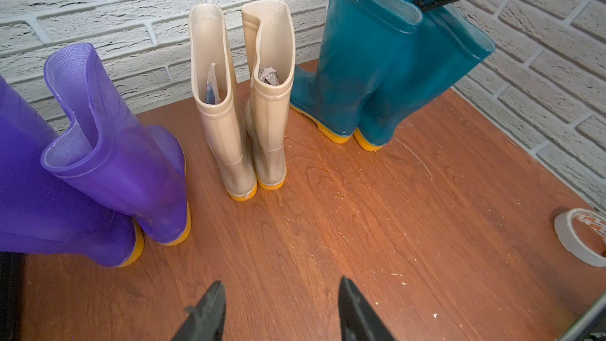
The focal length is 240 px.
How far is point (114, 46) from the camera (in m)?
0.480
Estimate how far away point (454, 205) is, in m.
0.461
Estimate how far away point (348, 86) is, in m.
0.405
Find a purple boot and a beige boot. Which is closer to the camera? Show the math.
Purple boot: pixel (119, 160), depth ≈ 20.7 cm
Beige boot: pixel (210, 50), depth ≈ 31.3 cm
Comparison: 20.7 < 31.3
Closer to the camera: purple boot
